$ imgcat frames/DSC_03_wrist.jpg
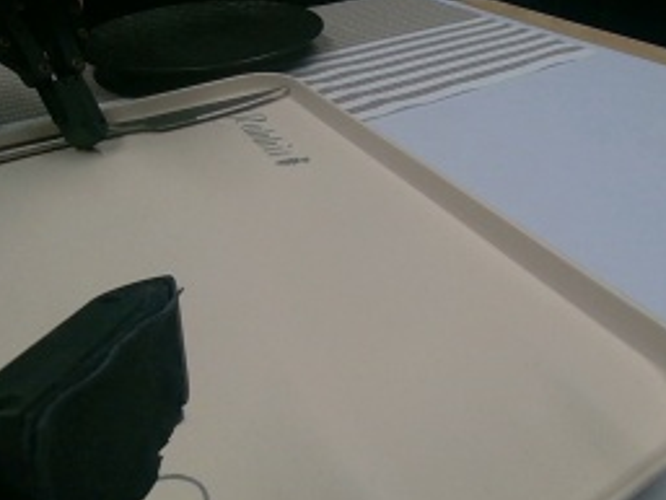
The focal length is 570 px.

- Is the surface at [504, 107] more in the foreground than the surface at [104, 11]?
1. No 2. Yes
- 2
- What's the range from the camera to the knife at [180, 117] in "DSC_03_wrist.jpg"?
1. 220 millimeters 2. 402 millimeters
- 2
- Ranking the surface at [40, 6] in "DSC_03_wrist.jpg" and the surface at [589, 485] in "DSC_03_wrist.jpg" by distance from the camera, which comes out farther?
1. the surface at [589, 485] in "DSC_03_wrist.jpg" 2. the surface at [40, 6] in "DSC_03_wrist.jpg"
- 2
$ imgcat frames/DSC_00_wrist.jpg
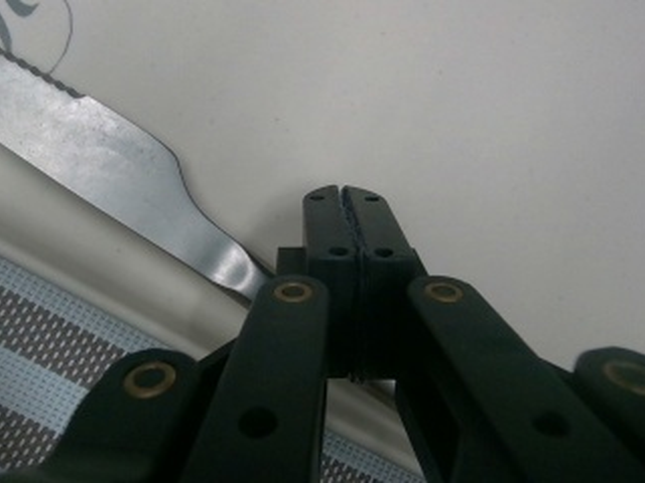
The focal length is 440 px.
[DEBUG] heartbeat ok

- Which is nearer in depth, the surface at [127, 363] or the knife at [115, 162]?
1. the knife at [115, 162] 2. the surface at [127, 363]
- 2
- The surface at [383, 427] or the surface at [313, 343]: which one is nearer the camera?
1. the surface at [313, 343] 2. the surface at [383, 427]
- 1
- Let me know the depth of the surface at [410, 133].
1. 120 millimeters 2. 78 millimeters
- 1
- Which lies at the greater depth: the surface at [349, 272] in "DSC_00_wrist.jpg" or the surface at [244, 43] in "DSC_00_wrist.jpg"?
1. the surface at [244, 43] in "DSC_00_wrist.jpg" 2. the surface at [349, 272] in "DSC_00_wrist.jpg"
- 1
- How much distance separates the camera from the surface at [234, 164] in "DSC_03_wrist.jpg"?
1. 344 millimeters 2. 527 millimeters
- 1
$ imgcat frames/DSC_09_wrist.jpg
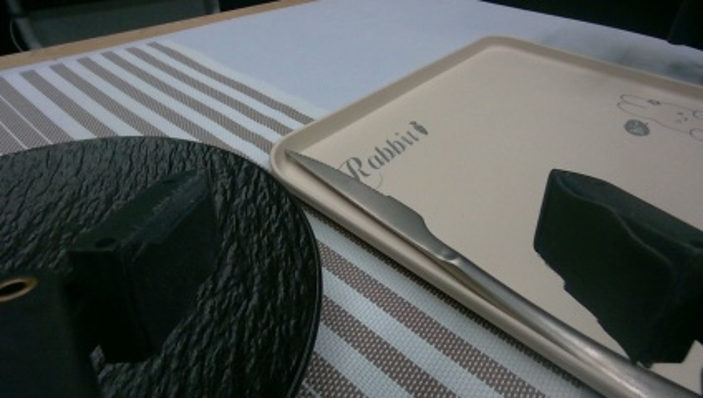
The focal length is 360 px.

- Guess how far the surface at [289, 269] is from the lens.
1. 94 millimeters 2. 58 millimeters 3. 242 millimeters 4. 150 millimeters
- 4
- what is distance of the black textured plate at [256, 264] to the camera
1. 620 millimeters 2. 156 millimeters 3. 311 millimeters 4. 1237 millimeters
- 2
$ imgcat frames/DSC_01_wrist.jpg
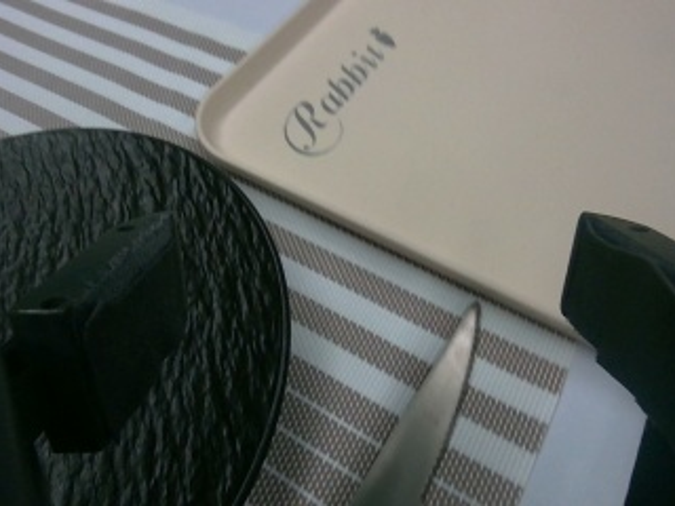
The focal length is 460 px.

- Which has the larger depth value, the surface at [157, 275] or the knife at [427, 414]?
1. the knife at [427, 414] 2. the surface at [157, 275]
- 1
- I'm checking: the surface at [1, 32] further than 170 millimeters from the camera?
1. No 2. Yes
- 2
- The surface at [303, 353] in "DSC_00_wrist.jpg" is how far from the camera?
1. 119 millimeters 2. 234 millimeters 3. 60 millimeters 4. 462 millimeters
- 3
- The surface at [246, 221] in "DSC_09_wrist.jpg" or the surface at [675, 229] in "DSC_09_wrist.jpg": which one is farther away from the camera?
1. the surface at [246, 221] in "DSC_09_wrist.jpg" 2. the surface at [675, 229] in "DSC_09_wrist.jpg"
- 1
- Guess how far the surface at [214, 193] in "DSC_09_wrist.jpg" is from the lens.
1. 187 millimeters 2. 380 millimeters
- 1
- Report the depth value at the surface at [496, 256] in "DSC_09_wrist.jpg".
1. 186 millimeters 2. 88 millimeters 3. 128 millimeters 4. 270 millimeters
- 1
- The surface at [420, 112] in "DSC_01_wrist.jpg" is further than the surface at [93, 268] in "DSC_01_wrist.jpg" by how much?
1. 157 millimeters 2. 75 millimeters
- 1
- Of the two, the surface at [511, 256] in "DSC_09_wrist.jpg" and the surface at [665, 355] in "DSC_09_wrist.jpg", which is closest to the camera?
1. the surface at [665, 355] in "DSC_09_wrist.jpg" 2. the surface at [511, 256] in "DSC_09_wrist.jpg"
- 1
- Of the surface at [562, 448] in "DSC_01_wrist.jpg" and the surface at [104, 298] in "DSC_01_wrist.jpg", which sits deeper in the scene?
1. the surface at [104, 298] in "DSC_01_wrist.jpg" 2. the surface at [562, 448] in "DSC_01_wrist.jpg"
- 2
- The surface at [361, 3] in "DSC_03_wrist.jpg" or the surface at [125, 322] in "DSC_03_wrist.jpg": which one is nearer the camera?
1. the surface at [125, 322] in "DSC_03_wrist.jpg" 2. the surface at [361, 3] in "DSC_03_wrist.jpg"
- 1
